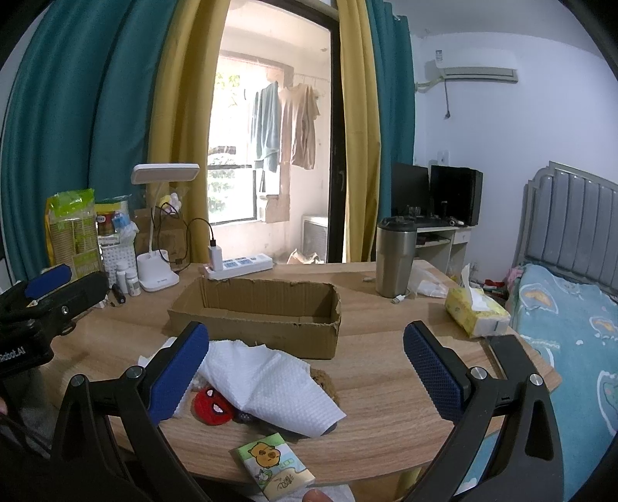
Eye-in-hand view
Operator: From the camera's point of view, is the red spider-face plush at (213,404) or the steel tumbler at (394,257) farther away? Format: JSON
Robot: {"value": "steel tumbler"}
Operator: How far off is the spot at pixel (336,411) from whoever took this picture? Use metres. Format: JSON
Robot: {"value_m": 0.189}
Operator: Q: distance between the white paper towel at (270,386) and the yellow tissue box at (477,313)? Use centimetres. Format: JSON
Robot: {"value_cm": 33.4}
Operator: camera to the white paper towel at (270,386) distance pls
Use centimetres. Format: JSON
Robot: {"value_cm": 21.7}
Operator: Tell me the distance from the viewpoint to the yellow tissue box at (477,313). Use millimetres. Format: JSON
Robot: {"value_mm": 309}
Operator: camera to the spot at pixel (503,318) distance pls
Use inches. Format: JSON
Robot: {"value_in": 11.7}
